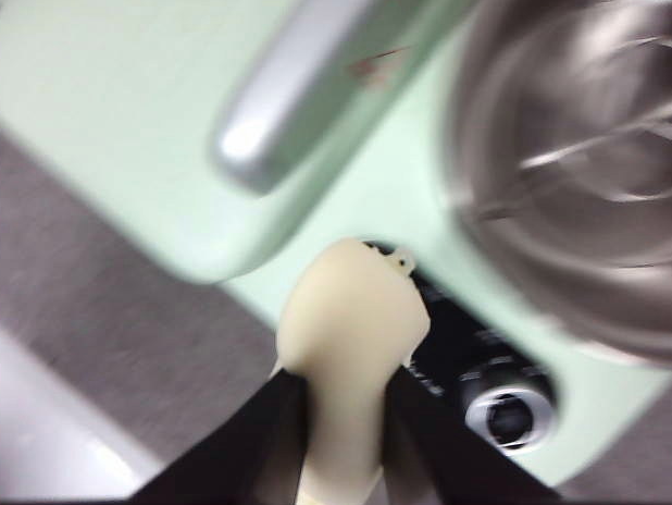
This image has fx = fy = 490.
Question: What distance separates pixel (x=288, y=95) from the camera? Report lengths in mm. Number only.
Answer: 167

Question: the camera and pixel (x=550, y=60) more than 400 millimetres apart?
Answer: No

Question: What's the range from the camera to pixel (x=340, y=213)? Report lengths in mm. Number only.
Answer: 236

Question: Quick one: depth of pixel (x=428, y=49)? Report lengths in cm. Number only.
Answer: 21.4

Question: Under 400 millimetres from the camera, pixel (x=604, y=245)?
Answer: Yes

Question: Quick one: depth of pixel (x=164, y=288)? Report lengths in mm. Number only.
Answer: 316

